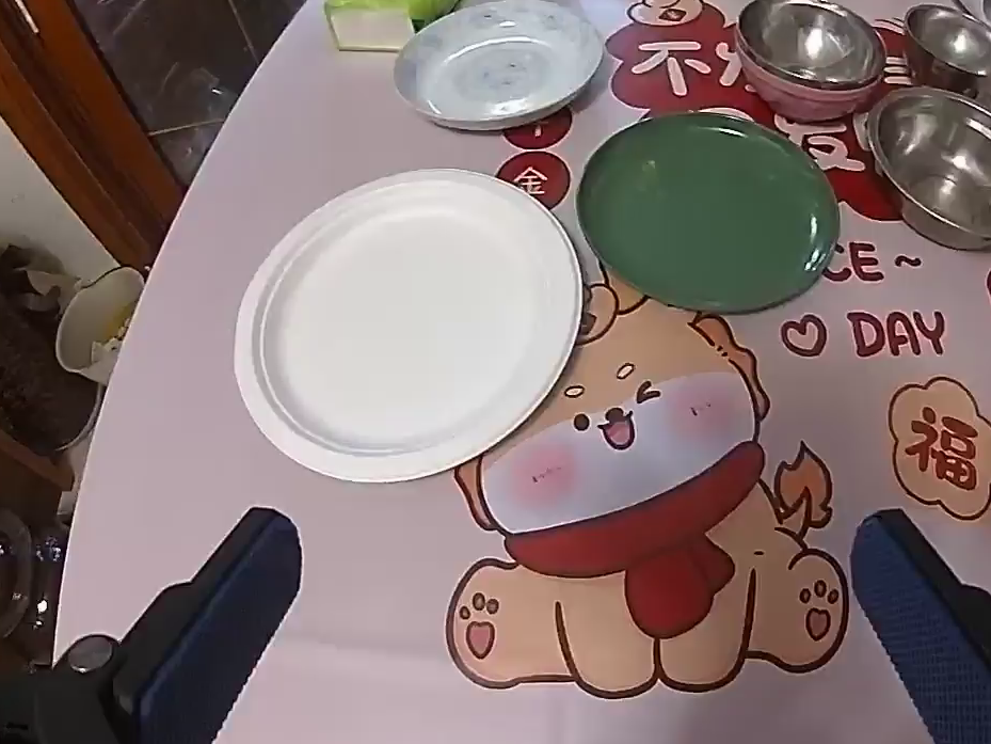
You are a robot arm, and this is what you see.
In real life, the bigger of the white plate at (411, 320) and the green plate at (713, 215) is the white plate.
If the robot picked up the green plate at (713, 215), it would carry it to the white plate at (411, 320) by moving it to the left in the frame.
